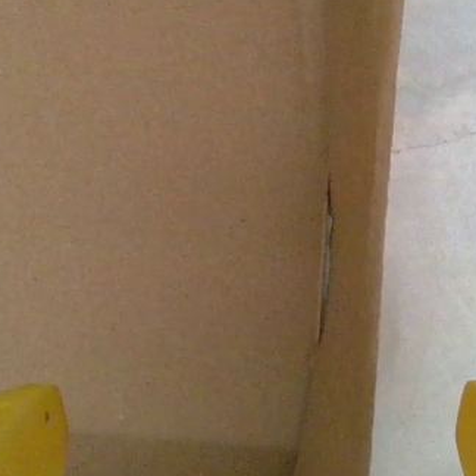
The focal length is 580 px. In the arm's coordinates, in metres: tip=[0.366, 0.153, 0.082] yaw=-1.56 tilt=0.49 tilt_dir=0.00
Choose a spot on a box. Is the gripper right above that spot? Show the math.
Box: at (93, 69)
Spot straight below the gripper: (259, 328)
Gap right in the image ≈ -0.045 m
Gap up in the image ≈ 0.073 m
Image right, in the arm's axes = (cos(yaw), sin(yaw)) = (cos(-1.56), sin(-1.56)) = (0.011, -1.000)
Image up, in the arm's axes = (-sin(yaw), cos(yaw)) = (1.000, 0.011)
Move = gap right × image right + gap up × image up = -0.045 × (0.011, -1.000) + 0.073 × (1.000, 0.011) = (0.073, 0.046) m
Target = tip + move = (0.366, 0.153) + (0.073, 0.046) = (0.439, 0.199) m
Length of the move = √(0.073² + 0.046²) = 0.086 m
Lined up (within 0.02 m)? 0.086 ≥ 0.02, so no
